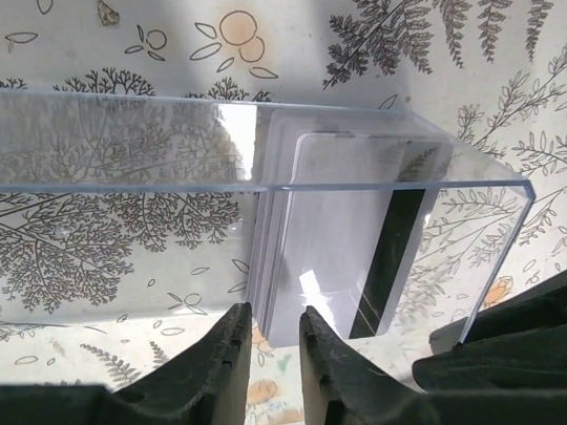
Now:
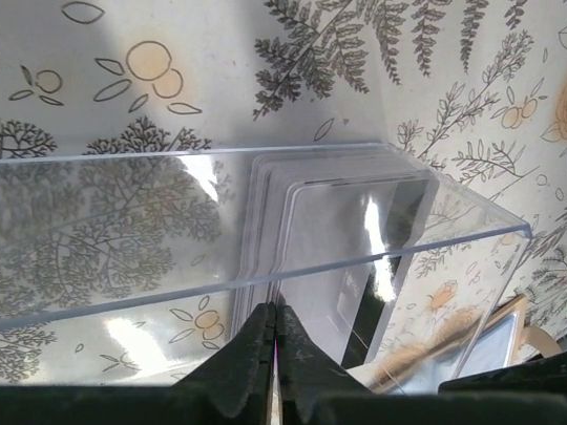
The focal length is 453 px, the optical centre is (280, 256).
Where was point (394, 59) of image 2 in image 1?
[458, 43]
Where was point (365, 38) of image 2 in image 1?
[432, 21]
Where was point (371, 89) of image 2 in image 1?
[434, 70]
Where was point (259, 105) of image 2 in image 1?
[329, 76]
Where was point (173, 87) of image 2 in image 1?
[256, 53]
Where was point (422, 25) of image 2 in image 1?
[488, 12]
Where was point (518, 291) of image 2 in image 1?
out of view
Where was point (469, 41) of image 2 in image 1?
[536, 30]
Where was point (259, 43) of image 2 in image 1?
[334, 19]
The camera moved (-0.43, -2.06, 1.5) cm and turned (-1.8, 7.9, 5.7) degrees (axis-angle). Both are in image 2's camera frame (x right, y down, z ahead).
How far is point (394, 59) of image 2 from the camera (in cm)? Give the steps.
Match in image 1: (458, 43)
Lens distortion: small
With the camera's turn undone = (458, 43) rotated by (1.8, -7.9, -5.7) degrees = (370, 21)
Parallax in y = 21 - 59 = -38 px
Pixels from centre = 21 - 256 = -235 px
Depth = (focal length * move down - pixels from centre * move ahead) / parallax = (453 * (-2.06) - (-235) * 1.5) / (-38) = (-933.18 - (-352.5)) / (-38) = -580.68 / (-38) = 15.3 cm
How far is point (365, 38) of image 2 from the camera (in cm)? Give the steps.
Match in image 1: (432, 21)
Lens distortion: small
With the camera's turn undone = (432, 21) rotated by (1.8, -7.9, -5.7) degrees = (343, 0)
Parallax in y = 0 - 38 = -38 px
Pixels from centre = 0 - 256 = -256 px
Depth = (focal length * move down - pixels from centre * move ahead) / parallax = (453 * (-2.06) - (-256) * 1.5) / (-38) = (-933.18 - (-384)) / (-38) = -549.18 / (-38) = 14.5 cm
